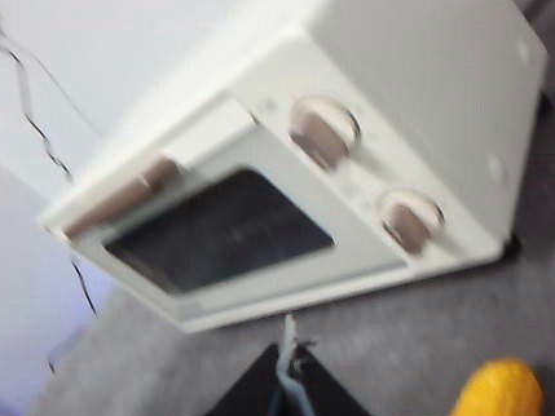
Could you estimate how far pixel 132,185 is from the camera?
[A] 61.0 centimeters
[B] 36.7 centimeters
B
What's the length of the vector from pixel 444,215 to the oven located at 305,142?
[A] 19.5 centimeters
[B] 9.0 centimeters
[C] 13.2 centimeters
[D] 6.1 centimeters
B
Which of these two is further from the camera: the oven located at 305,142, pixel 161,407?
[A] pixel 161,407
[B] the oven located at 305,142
A
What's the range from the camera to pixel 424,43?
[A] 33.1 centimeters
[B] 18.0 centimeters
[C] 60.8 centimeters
A
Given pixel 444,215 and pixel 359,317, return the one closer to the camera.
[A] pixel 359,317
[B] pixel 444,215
B
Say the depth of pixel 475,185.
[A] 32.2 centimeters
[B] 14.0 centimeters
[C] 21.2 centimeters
A
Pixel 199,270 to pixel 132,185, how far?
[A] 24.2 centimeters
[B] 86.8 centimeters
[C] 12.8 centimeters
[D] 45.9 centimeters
C
